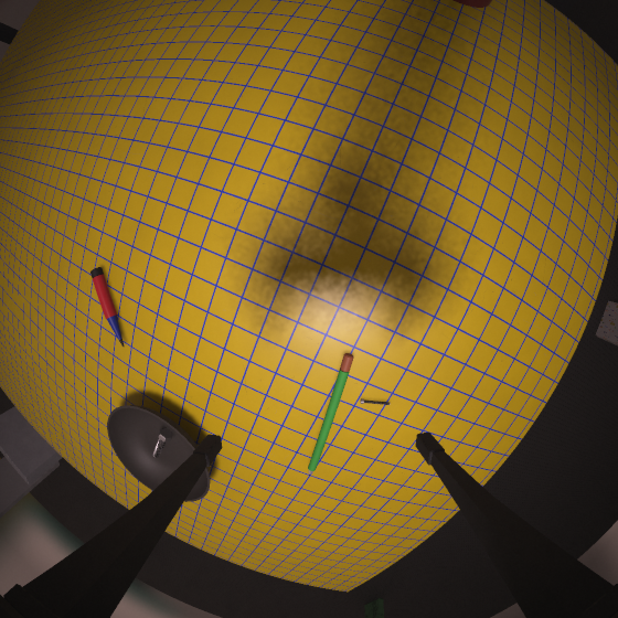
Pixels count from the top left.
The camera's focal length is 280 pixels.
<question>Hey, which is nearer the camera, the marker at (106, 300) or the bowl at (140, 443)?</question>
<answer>Closer: the marker</answer>
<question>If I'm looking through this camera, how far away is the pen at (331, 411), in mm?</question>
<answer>Its depth is about 240 mm.</answer>
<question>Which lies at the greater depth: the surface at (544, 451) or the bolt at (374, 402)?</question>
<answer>The surface at (544, 451) is deeper.</answer>
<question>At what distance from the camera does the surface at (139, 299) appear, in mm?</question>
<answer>248 mm from the camera.</answer>
